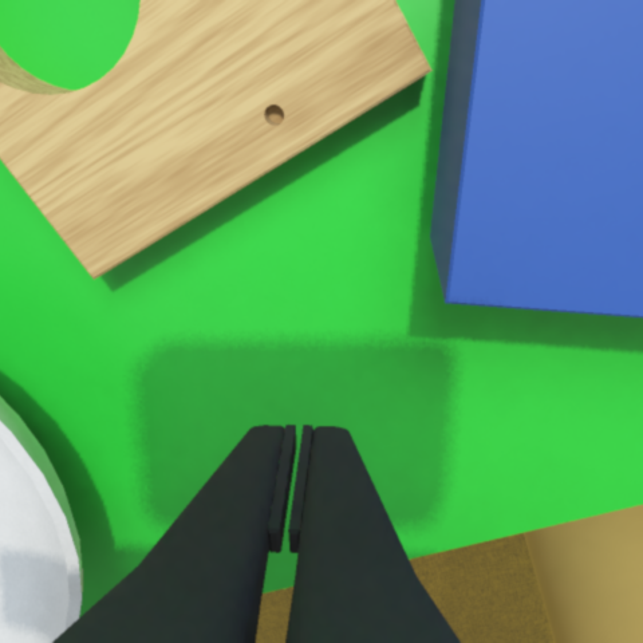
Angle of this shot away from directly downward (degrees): 23 deg
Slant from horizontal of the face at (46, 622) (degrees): 53 deg
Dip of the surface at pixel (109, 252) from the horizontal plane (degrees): 0 deg
